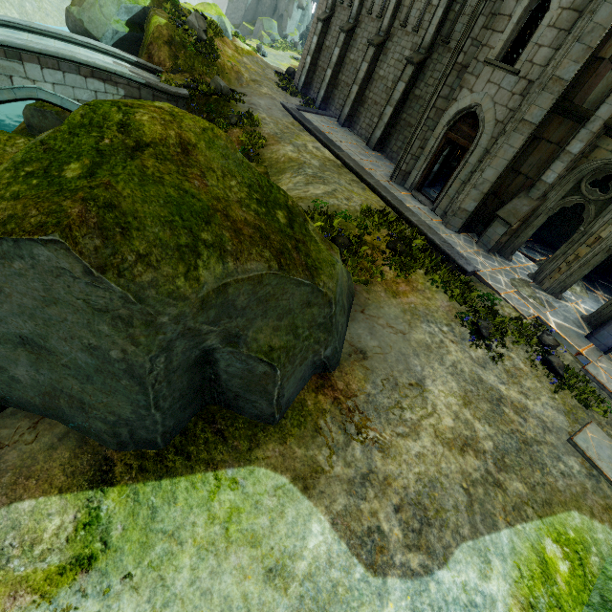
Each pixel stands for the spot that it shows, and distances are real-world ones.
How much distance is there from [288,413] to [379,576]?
8.33ft

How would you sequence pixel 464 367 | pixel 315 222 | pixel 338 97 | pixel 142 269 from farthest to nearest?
pixel 338 97
pixel 315 222
pixel 464 367
pixel 142 269

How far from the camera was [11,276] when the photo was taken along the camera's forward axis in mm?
3258

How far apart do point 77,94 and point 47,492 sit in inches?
645

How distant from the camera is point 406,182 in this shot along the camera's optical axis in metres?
14.5

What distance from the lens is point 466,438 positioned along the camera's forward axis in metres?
6.20

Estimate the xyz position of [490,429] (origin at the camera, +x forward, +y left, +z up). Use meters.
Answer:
(6.53, -3.93, -2.64)

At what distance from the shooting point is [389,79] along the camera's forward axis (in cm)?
1703

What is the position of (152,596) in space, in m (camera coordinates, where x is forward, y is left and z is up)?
(3.44, 1.72, -3.26)

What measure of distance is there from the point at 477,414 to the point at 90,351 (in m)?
7.27

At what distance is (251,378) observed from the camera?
15.3 feet

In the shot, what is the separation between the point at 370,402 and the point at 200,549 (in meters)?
3.65

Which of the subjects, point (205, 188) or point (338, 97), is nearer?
point (205, 188)

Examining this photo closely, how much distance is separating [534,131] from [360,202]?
6.10 m

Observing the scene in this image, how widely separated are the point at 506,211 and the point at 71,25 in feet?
78.0

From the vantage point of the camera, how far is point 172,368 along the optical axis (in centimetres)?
386

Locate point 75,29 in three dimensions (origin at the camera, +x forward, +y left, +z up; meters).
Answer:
(16.55, 12.49, 14.97)

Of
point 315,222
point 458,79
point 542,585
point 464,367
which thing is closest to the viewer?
point 542,585

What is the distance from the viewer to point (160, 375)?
3711mm

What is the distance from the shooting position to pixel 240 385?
480 centimetres

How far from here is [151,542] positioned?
12.3 feet

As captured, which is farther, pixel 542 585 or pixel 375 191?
pixel 375 191

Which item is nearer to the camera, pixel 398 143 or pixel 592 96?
pixel 592 96
